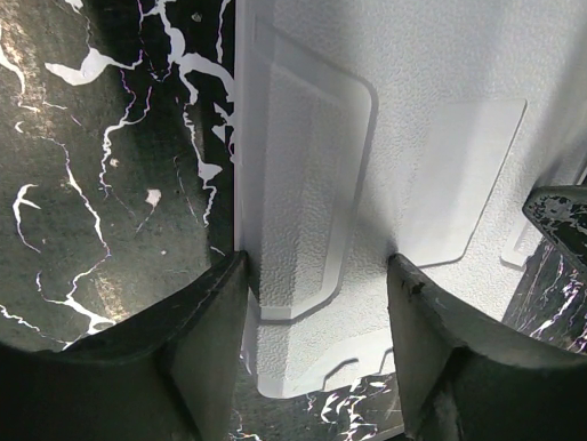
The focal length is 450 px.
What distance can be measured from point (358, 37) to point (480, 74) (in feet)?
0.119

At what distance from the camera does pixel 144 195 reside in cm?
15.7

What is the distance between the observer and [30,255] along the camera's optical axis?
0.518 feet

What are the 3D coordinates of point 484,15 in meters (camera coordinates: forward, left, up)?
(0.097, -0.044, 0.047)

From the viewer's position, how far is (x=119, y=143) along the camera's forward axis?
0.142 metres

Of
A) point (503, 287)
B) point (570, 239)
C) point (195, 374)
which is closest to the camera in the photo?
point (195, 374)

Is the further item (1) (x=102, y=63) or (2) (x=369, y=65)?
(1) (x=102, y=63)

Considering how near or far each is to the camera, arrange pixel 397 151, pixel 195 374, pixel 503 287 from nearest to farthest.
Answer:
pixel 195 374
pixel 397 151
pixel 503 287

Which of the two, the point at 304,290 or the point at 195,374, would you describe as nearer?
the point at 195,374

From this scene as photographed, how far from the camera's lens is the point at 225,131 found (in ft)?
0.496

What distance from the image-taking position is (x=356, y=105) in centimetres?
10.3

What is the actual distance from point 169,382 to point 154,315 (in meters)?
0.024

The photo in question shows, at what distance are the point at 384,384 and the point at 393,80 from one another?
0.249 metres

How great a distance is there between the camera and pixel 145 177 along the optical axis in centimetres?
15.3

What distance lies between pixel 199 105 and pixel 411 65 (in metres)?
0.071

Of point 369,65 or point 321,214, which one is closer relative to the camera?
point 369,65

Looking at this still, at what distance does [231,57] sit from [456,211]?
8.5 centimetres

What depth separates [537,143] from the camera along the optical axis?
130 mm

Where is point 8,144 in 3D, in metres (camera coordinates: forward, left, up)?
(0.133, 0.083, 0.022)

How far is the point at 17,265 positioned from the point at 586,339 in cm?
42.7

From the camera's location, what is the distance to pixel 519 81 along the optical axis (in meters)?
0.113

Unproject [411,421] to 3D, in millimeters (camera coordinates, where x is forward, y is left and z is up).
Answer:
(103, -27, -46)

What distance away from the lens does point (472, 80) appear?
10.8cm
